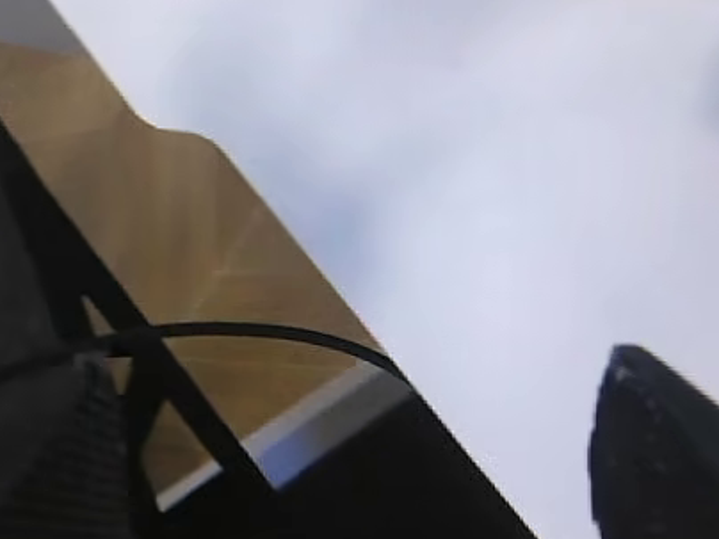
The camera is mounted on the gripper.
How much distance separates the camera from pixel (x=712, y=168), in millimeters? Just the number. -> 263
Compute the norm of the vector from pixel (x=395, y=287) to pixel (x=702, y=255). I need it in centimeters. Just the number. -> 11.8
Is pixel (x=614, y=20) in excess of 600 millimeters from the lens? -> no
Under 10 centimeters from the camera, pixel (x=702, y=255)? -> no
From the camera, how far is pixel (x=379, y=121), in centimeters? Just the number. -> 34.8
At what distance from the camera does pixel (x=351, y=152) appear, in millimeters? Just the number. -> 358
